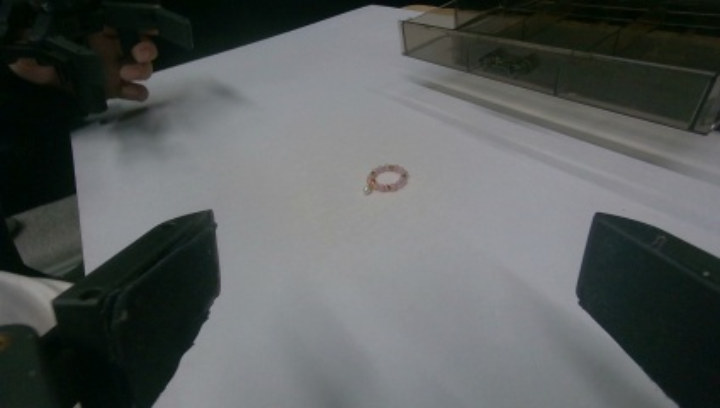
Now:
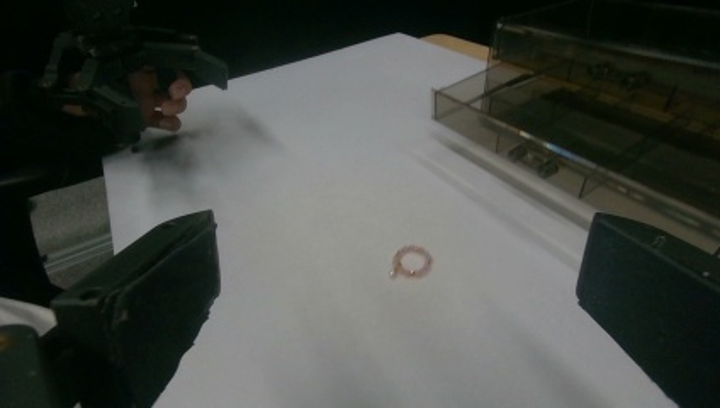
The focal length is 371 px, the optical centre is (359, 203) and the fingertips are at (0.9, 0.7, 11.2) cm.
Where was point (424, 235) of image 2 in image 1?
[399, 156]
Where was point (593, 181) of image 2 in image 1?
[568, 69]
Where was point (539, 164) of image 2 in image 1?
[509, 65]
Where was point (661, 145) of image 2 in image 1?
[638, 31]
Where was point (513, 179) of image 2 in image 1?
[490, 103]
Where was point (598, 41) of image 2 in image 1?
out of view
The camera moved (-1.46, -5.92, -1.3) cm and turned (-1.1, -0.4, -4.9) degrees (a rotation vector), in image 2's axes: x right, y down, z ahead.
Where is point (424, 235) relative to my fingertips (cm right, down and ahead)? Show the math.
In image 1: (399, 156)
Lens distortion: small
Without the rotation = (399, 156) rotated by (1.1, 0.4, 4.9) degrees = (406, 152)
Disparity in y = 152 - 235 = -83 px
Pixels from centre = 152 - 203 = -51 px
Depth = (focal length × move down - pixels from centre × move ahead) / disparity = (371 × (-5.92) - (-51) × (-1.3)) / (-83) = (-2196.32 - 66.3) / (-83) = -2262.62 / (-83) = 27.3 cm
Right of the camera = (x - centre x) × depth / focal length = (424 - 359) × 27.3 / 371 = 4.8 cm
Down from the camera = (y - centre y) × depth / focal length = (235 - 203) × 27.3 / 371 = 2.4 cm
Offset = (right, down, depth) - fingertips = (4.8, 2.4, 27.3) - (0.9, 0.7, 11.2) = (3.9, 1.7, 16.1) cm
Would closing now pinch that exact spot? no
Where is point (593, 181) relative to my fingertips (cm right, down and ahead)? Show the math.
In image 1: (568, 69)
Lens distortion: small
Without the rotation = (568, 69) rotated by (1.1, 0.4, 4.9) degrees = (584, 79)
Disparity in y = 79 - 181 = -102 px
Pixels from centre = 79 - 203 = -124 px
Depth = (focal length × move down - pixels from centre × move ahead) / disparity = (371 × (-5.92) - (-124) × (-1.3)) / (-102) = (-2196.32 - 161.2) / (-102) = -2357.52 / (-102) = 23.1 cm
Right of the camera = (x - centre x) × depth / focal length = (593 - 359) × 23.1 / 371 = 14.6 cm
Down from the camera = (y - centre y) × depth / focal length = (181 - 203) × 23.1 / 371 = -1.4 cm
Offset = (right, down, depth) - fingertips = (14.6, -1.4, 23.1) - (0.9, 0.7, 11.2) = (13.7, -2.1, 11.9) cm
Would closing now pinch that exact spot? no
